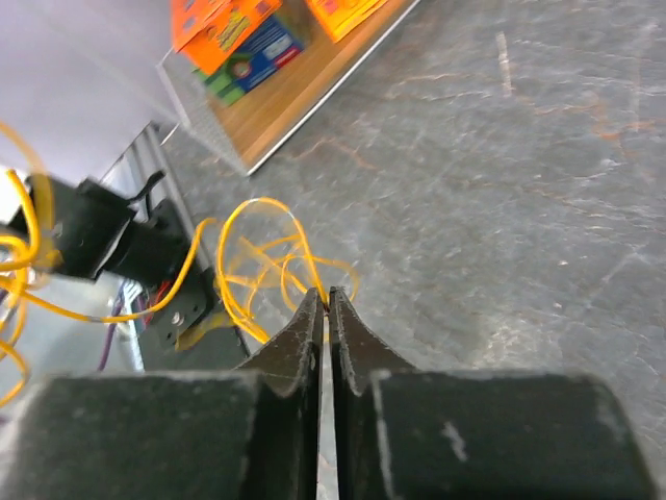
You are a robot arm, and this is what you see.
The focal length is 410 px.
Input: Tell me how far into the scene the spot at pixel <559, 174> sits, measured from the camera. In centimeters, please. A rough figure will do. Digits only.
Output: 26
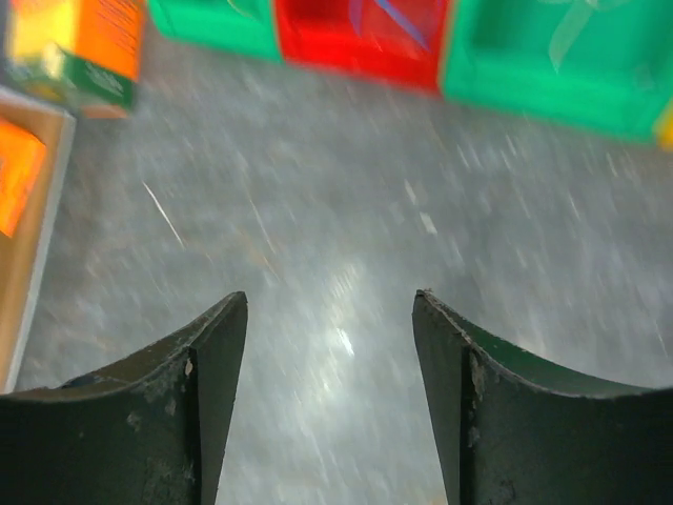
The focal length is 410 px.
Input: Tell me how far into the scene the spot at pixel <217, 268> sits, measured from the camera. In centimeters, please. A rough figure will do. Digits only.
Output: 34
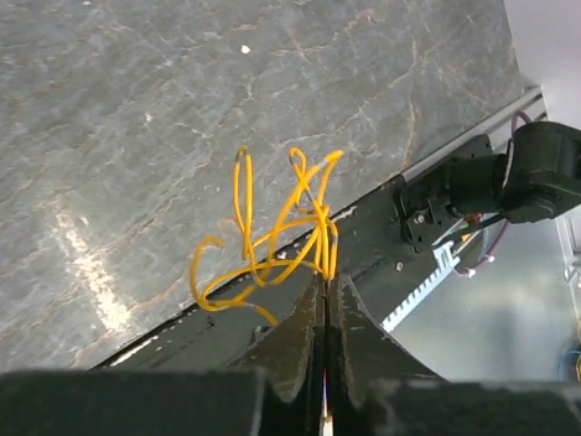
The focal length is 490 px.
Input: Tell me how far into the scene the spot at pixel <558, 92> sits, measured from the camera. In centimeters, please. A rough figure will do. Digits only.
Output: 68
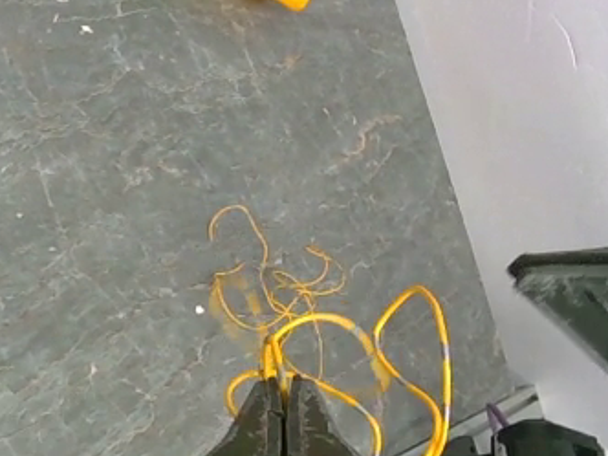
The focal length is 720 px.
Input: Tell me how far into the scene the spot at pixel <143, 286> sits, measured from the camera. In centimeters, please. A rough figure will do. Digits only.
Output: 45
